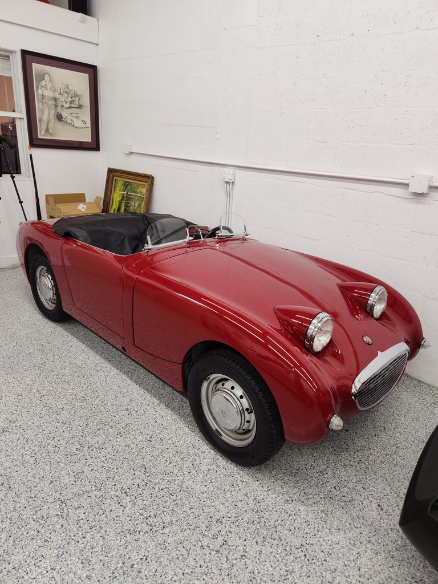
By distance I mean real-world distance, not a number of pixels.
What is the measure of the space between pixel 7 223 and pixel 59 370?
243 cm

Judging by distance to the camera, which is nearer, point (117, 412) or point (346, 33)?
point (117, 412)

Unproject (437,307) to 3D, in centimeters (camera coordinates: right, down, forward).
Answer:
(141, 10, 240)

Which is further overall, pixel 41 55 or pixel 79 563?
pixel 41 55

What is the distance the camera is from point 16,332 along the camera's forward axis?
2713mm

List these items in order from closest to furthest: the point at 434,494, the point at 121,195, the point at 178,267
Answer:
the point at 434,494 < the point at 178,267 < the point at 121,195

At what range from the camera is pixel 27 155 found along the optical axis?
4.01 metres

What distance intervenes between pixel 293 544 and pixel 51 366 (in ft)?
5.64

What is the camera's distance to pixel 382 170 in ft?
7.96

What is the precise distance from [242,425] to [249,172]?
2.19m

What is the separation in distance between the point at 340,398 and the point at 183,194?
284 cm

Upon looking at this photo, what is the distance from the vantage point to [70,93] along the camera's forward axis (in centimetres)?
407

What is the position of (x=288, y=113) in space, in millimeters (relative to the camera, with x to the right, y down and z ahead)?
(524, -1336, 2770)

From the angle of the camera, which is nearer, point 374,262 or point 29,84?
point 374,262

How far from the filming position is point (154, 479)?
5.28 ft

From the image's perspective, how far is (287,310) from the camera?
4.94 feet

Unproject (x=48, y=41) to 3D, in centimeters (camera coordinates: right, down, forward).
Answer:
(-174, -256, 378)

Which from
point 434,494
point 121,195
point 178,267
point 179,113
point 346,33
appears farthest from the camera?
point 121,195

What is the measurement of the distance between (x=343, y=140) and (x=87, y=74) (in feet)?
10.3

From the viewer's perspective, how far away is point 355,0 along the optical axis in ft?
7.63

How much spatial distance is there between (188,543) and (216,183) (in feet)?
9.16

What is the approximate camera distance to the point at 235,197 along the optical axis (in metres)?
3.27

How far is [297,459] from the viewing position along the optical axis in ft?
5.80
